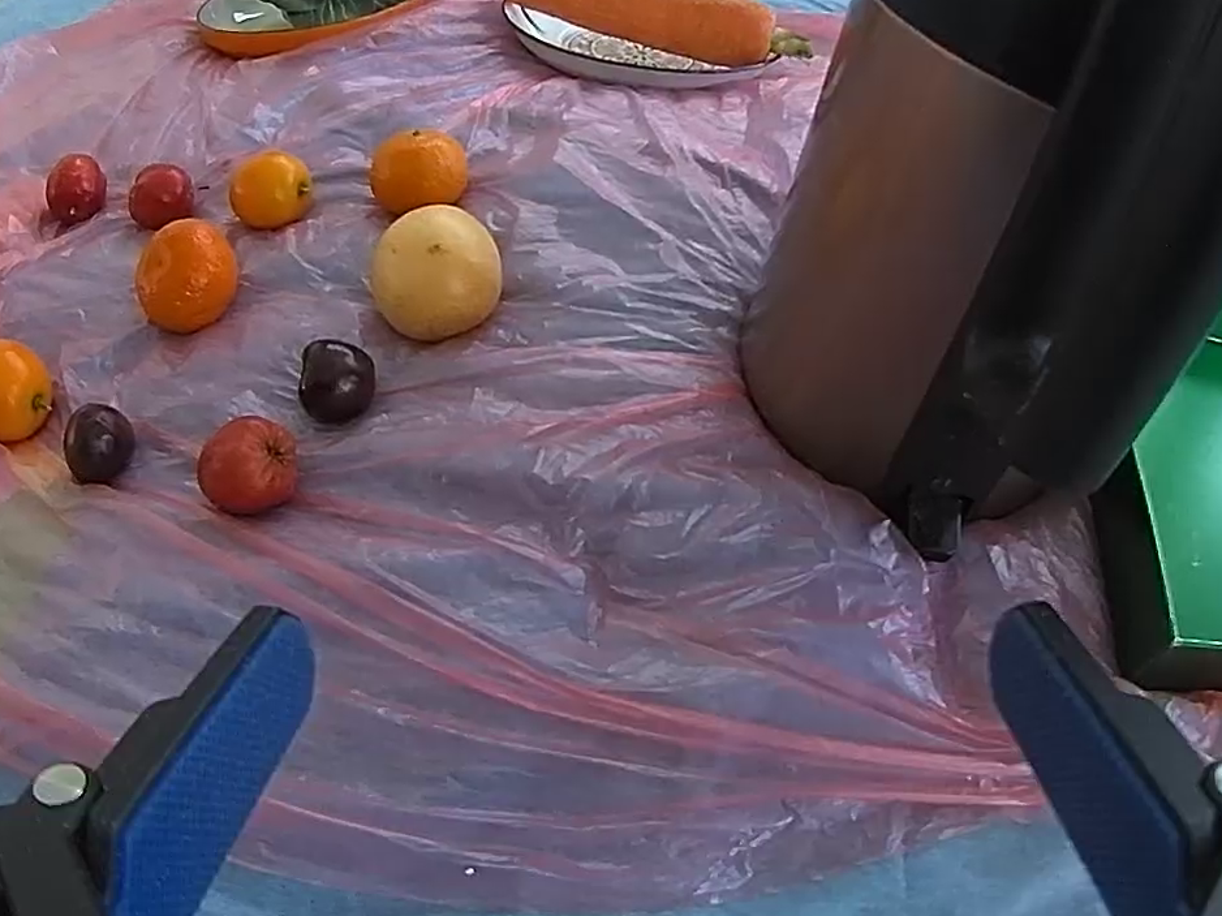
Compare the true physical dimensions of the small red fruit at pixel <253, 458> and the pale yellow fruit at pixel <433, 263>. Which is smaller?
the small red fruit

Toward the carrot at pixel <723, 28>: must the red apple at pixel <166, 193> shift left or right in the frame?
right

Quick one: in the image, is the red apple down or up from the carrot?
down

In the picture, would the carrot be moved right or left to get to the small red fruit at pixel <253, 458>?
left

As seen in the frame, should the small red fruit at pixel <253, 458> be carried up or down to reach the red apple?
up

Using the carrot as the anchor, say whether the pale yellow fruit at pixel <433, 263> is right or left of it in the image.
left

